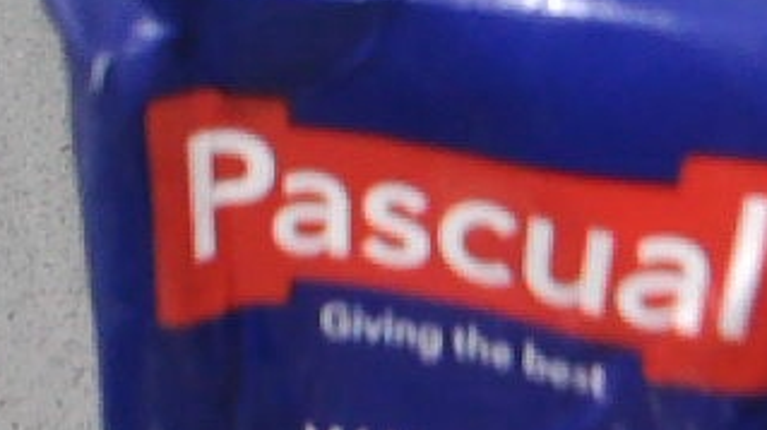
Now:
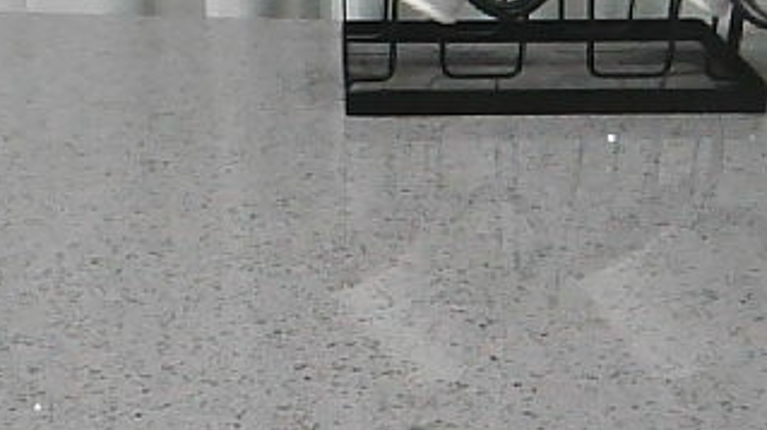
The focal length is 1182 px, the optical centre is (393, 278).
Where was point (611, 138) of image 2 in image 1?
hidden
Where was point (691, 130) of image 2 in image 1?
hidden
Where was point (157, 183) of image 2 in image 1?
out of view
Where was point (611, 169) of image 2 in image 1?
hidden
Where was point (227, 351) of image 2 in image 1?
out of view
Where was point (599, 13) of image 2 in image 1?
hidden
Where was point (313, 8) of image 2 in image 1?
out of view
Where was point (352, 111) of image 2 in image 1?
hidden
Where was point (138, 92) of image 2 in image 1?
out of view
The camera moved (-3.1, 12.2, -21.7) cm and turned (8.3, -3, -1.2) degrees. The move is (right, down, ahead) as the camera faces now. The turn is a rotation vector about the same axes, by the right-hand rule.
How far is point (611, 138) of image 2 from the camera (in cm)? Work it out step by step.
Same point in image 1: hidden, so can't triangulate
Estimated depth ≈ 59.4 cm
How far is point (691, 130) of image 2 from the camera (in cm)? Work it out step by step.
Same point in image 1: hidden, so can't triangulate
Estimated depth ≈ 60.6 cm
